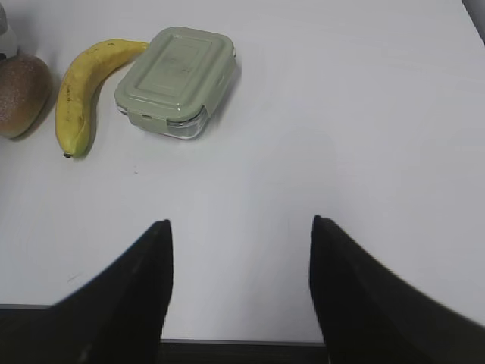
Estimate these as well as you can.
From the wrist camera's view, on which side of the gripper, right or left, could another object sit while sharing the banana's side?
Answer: Left
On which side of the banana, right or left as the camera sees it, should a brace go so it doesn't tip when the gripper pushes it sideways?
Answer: Left
